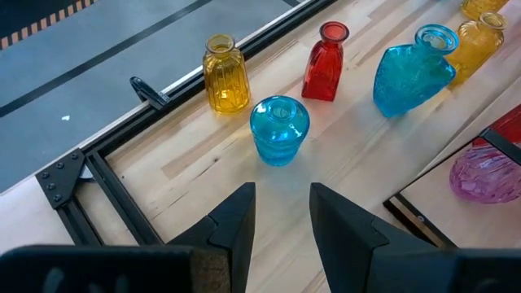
Which is horizontally closer to the left edge of the image, the slim red vase at x=326, y=57 or the yellow vase at x=226, y=85?
(A) the yellow vase (B) the slim red vase
A
In the picture, if the yellow vase at x=226, y=85 slid a little to the right, would the sideways gap between the yellow vase at x=226, y=85 and the slim red vase at x=326, y=57 widen?
(A) yes (B) no
B
